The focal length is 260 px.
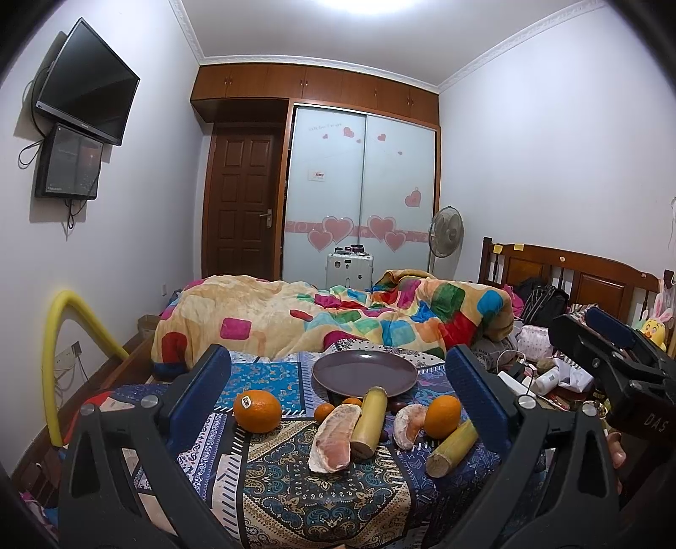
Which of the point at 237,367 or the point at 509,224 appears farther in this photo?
the point at 509,224

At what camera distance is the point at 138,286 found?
143.9 cm

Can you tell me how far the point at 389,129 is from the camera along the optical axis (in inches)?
87.89

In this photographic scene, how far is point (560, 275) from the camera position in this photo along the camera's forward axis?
3.571 ft

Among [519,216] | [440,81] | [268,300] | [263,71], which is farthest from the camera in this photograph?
[440,81]

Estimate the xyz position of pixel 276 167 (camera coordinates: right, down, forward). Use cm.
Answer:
(-68.5, -116.0, 266.3)

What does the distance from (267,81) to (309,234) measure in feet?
5.163

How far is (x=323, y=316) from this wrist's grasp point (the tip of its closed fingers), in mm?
687

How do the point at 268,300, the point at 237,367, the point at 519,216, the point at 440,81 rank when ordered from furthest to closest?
the point at 440,81 > the point at 519,216 > the point at 268,300 > the point at 237,367

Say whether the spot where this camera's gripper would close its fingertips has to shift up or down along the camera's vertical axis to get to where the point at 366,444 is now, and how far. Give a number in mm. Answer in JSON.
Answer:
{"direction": "down", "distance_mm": 164}

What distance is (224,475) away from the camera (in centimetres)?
20.0

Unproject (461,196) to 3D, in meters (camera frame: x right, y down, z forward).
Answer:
(1.090, -0.671, 2.059)

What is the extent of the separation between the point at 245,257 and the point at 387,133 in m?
1.991

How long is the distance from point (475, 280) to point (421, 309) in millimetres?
1171

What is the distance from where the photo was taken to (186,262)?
7.973ft

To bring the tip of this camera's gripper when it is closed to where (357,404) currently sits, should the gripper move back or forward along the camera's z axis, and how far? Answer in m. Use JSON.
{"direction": "forward", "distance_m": 0.206}

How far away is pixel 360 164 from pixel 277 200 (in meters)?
0.824

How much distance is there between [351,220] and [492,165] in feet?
4.355

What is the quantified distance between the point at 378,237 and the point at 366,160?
0.740m

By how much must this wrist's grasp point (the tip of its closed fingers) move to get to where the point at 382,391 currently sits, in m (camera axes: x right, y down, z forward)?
(0.063, 0.137, 0.213)

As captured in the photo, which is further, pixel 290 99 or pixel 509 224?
pixel 290 99

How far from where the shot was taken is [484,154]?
169.7cm

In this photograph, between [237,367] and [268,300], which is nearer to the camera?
[237,367]

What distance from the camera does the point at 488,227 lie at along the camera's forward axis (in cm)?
173.9

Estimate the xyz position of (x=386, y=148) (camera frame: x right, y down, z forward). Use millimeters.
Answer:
(459, -1188, 2262)

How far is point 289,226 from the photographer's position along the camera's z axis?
224.7 centimetres

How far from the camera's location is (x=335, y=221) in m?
2.306
